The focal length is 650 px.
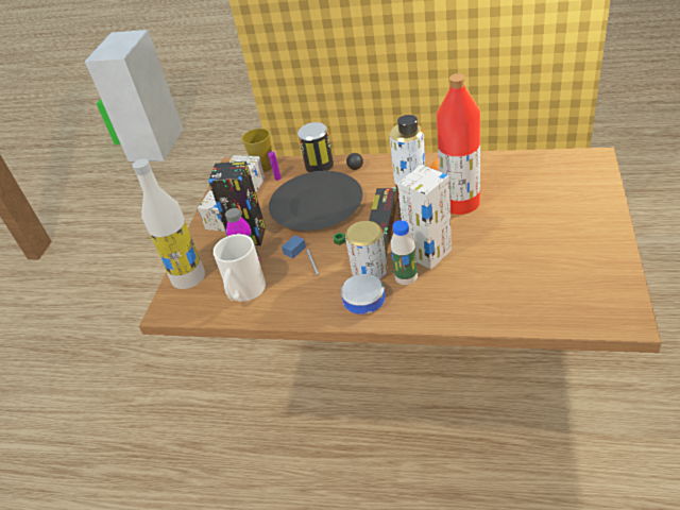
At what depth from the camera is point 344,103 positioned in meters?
1.995

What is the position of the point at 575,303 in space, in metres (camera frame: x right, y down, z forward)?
(0.439, 0.090, 1.217)

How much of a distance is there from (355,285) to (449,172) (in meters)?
0.324

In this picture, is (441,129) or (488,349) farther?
(488,349)

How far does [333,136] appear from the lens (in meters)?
2.084

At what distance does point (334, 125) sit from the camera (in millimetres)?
2056

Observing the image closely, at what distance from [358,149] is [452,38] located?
468mm

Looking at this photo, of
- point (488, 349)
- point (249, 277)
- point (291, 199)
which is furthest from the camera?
point (488, 349)

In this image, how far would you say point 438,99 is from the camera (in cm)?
193.4

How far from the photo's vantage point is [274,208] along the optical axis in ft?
5.052

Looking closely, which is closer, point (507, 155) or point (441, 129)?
point (441, 129)

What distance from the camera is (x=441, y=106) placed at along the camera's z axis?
131.3cm

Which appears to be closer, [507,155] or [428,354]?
[507,155]

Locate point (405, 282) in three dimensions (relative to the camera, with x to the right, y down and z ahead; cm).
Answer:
(13.1, 5.4, 131.0)

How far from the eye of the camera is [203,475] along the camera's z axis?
5.861 feet

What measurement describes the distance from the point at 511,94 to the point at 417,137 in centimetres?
74.8

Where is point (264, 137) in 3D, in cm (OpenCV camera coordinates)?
(-19.5, -30.1, 167.3)

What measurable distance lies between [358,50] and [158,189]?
33.82 inches

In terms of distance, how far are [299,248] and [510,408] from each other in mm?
806

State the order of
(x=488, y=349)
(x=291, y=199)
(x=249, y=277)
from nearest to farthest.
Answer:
(x=249, y=277), (x=291, y=199), (x=488, y=349)

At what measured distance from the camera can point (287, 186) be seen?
1599 mm

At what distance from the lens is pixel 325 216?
150.8 cm

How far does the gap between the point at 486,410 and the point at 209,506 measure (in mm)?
787
